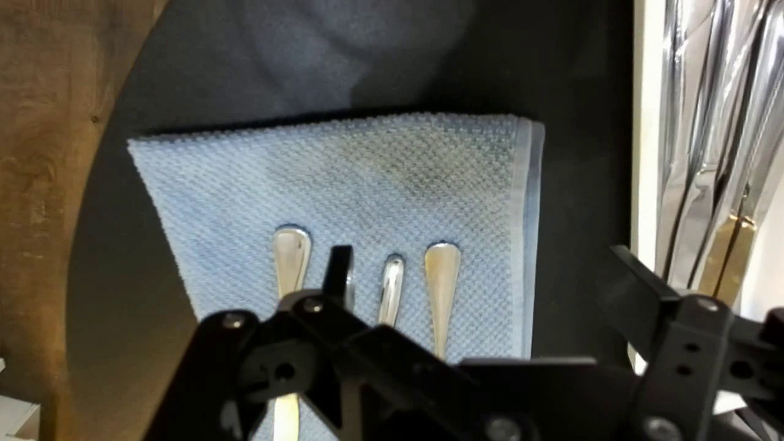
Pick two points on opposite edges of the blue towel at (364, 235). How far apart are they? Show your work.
Physical span ≈ 21.5 cm
Endpoints: (165, 232), (536, 239)
Apparent span = √((536 - 165)² + (239 - 232)²) = 371 px
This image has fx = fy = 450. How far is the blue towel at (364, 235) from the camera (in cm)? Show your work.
Distance = focal length · physical span / apparent span = 450 · 21.5 / 371 = 26.1 cm
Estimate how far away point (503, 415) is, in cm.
7.1
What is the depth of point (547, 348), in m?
0.30
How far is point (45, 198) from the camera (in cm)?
117.1
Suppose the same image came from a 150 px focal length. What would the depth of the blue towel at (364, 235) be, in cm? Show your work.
Distance = focal length · physical span / apparent span = 150 · 21.5 / 371 = 8.7 cm
